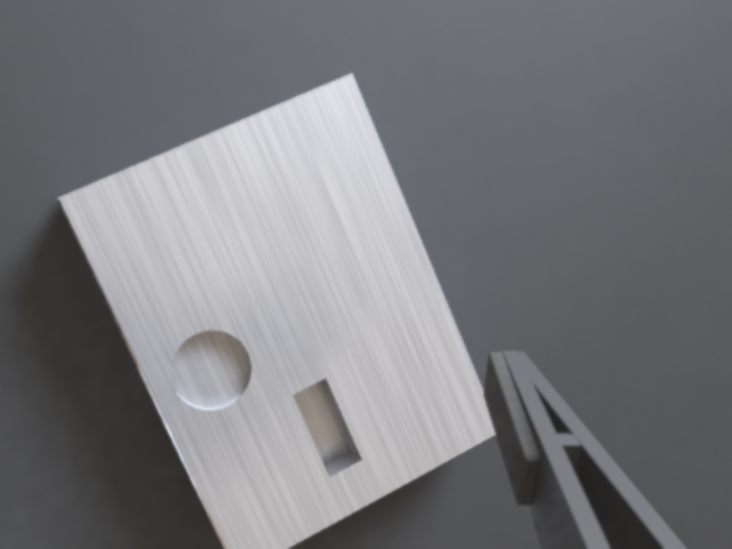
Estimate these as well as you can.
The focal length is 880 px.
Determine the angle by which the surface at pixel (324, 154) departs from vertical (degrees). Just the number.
90

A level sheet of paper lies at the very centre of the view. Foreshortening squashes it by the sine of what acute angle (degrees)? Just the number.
72

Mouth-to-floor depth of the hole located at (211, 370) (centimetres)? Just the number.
0.4

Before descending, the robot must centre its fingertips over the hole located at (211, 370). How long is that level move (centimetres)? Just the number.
0.9

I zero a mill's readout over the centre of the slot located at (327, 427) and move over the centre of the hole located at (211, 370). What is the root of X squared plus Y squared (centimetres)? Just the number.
3.0

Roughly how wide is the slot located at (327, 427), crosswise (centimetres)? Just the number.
0.9

